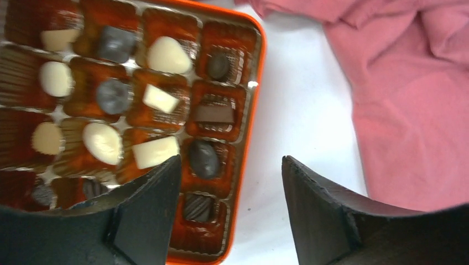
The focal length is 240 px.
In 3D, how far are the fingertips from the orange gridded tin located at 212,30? 10.3 centimetres
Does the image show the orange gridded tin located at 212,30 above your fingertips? yes
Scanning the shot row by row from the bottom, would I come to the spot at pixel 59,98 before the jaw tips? no
